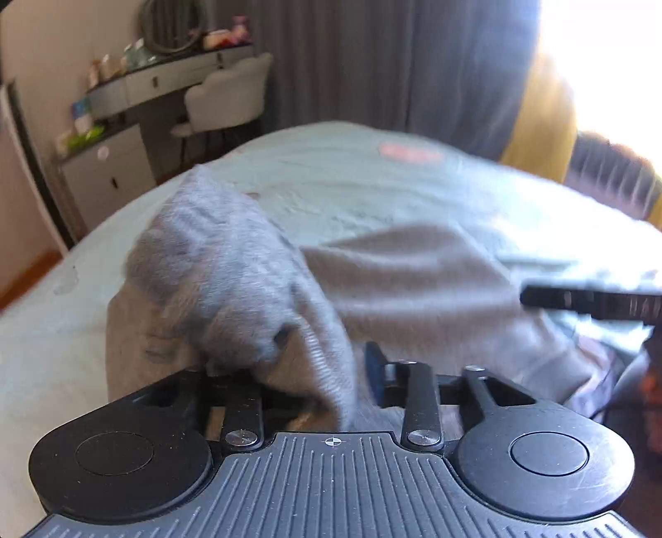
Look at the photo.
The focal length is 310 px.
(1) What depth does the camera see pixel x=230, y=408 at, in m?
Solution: 0.072 m
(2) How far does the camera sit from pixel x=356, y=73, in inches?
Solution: 48.8 in
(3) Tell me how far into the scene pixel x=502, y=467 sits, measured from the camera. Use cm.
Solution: 4.7 cm
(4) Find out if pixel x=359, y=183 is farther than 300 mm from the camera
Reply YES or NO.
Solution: YES
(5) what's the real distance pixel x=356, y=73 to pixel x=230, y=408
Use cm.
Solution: 151.7 cm
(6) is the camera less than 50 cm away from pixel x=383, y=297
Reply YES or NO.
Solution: YES
